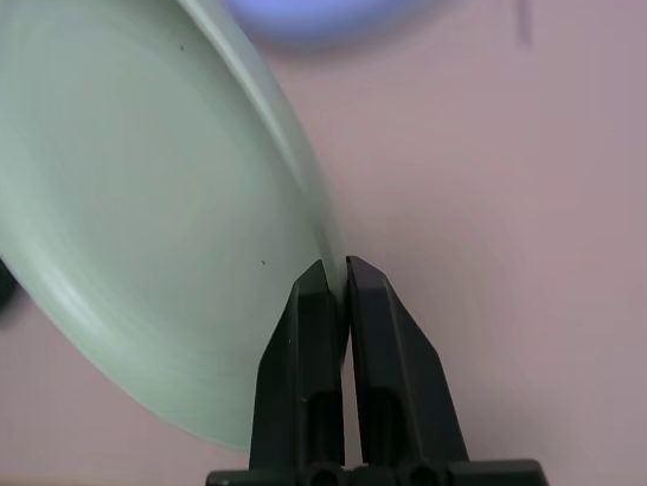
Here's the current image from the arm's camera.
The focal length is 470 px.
> whether point (478,266) is farther from the viewer than point (149,53)
(yes/no)
Yes.
> How far from the camera would you say point (159,231) is?
0.162 metres.
> Give me the depth of point (604,228).
0.162 metres.
> Give me the range from the camera to point (557,483).
0.153 metres.
> If I drew a straight line from point (159,231) to point (149,53), how long would it be?
0.060 metres.
